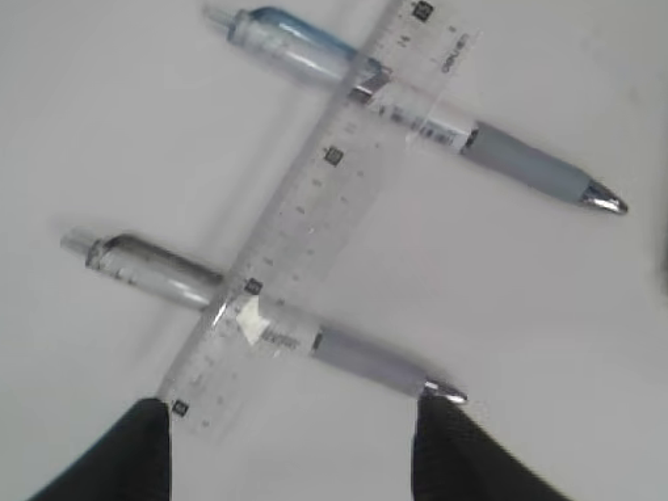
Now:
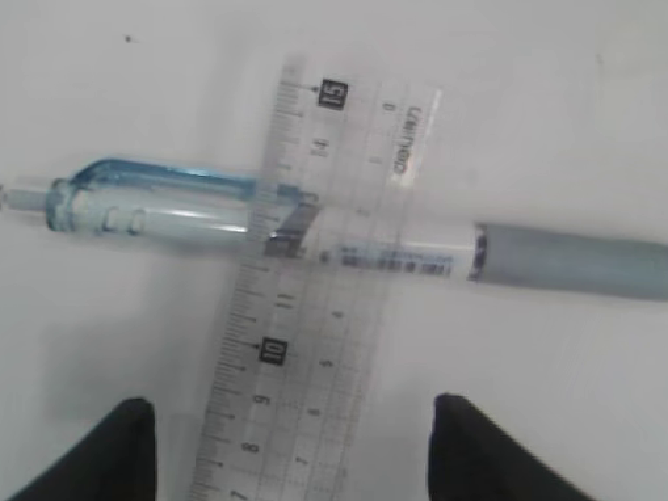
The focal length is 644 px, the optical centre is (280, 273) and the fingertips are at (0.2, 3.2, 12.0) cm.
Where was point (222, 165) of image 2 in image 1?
[341, 33]
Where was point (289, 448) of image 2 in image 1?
[322, 217]
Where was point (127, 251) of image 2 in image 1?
[265, 69]
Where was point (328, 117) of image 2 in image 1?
[415, 24]
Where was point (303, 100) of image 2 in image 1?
[404, 8]
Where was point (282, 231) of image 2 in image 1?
[363, 86]
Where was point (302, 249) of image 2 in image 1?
[371, 100]
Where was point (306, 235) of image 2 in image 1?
[376, 92]
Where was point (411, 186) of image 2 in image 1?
[447, 83]
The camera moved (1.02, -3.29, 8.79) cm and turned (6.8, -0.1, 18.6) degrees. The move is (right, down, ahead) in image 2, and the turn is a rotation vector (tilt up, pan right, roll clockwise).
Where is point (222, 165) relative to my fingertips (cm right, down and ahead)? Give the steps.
In image 1: (341, 33)
Lens distortion: small
Without the rotation = (341, 33) rotated by (-6.8, 0.1, -18.6) degrees = (275, 109)
Disparity in y = 109 − 165 = -56 px
Pixels from centre = 109 − 273 = -164 px
Depth = (focal length × move down − pixels from centre × move ahead) / disparity = (644 × (-3.29) − (-164) × 8.79) / (-56) = (-2118.76 − (-1441.56)) / (-56) = -677.2 / (-56) = 12.1 cm
Right of the camera = (x − centre x) × depth / focal length = (222 − 280) × 12.1 / 644 = -1.1 cm
Down from the camera = (y − centre y) × depth / focal length = (165 − 273) × 12.1 / 644 = -2.0 cm
From the fingertips = (right, down, depth) − fingertips = (-1.1, -2.0, 12.1) − (0.2, 3.2, 12.0) = (-1.3, -5.2, 0.1) cm
Would the fingertips close on that exact spot? no
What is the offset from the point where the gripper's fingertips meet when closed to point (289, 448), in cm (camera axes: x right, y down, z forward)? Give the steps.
In image 1: (322, 217)
Lens distortion: small
Without the rotation = (322, 217) rotated by (-6.8, 0.1, -18.6) degrees = (315, 282)
Disparity in y = 282 − 448 = -166 px
Pixels from centre = 282 − 273 = 9 px
Depth = (focal length × move down − pixels from centre × move ahead) / disparity = (644 × (-3.29) − 9 × 8.79) / (-166) = (-2118.76 − 79.11) / (-166) = -2197.87 / (-166) = 13.2 cm
Right of the camera = (x − centre x) × depth / focal length = (289 − 280) × 13.2 / 644 = 0.2 cm
Down from the camera = (y − centre y) × depth / focal length = (448 − 273) × 13.2 / 644 = 3.6 cm
From the fingertips = (right, down, depth) − fingertips = (0.2, 3.6, 13.2) − (0.2, 3.2, 12.0) = (0.0, 0.4, 1.2) cm
Would the fingertips close on that exact spot? maybe
